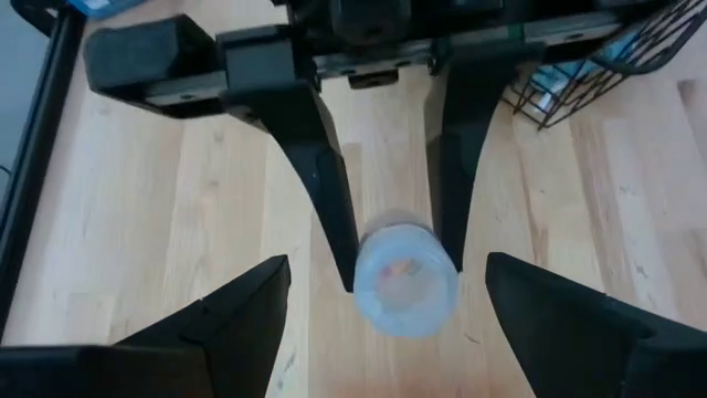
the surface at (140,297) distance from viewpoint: 33.1 centimetres
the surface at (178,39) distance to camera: 10.7 centimetres
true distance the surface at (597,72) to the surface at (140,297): 46.1 centimetres
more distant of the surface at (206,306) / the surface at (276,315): the surface at (276,315)
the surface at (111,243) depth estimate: 35.2 centimetres
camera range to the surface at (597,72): 31.1 centimetres
